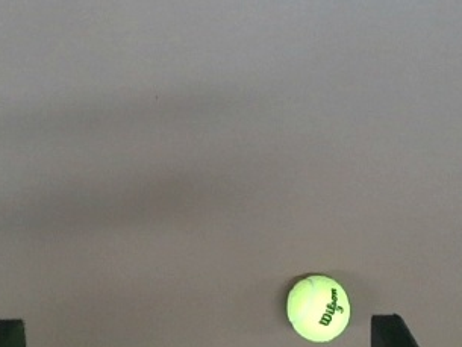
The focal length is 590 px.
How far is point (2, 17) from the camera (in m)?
0.62
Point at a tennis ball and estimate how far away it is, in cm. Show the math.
Pixel: (318, 308)
Edges: (318, 275), (318, 343)
Apparent span = 343 − 275 = 68 px
Actual span ≈ 7.1 cm
Depth = focal length × actual span ÷ apparent span = 590 × 7.1 ÷ 68 = 61.6 cm
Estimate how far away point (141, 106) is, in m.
0.63
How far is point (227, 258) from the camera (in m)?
0.67
